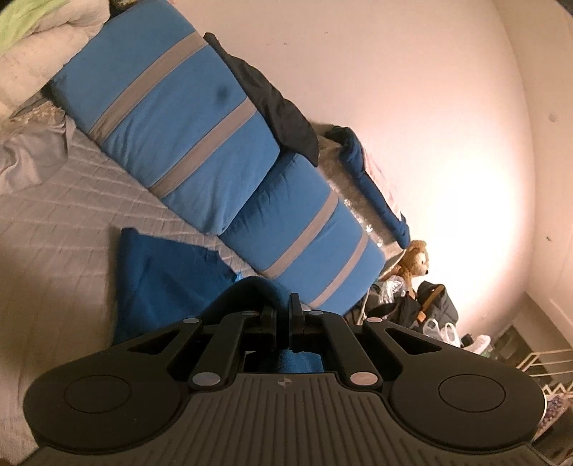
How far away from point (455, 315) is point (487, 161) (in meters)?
0.97

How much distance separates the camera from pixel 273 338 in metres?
0.10

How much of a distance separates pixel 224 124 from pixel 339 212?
1.431 feet

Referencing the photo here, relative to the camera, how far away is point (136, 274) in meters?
0.35

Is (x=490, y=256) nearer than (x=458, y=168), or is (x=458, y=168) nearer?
(x=458, y=168)

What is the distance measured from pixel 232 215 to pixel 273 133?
0.24 meters

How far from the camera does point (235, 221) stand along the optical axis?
68.4 centimetres

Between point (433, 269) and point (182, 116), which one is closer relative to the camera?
point (182, 116)

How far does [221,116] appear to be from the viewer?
1.767 ft

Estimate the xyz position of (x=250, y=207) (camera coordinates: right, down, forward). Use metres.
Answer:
(-0.086, -0.085, 0.686)

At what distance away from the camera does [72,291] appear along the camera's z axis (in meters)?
0.24

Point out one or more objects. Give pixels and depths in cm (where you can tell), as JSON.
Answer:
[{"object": "teddy bear", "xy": [415, 262], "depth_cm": 123.3}, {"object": "quilted grey bed", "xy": [54, 222]}, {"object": "dark garment", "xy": [272, 108], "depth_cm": 63.7}, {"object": "dark blue sweater", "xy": [168, 272], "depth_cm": 41.7}]

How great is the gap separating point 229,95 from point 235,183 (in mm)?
211

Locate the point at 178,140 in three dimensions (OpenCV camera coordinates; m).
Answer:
(-0.223, -0.209, 0.507)

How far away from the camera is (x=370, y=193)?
33.96 inches

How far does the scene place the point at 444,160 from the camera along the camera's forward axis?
115.2cm

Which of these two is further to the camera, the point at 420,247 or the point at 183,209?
the point at 420,247

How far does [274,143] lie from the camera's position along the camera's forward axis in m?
0.67
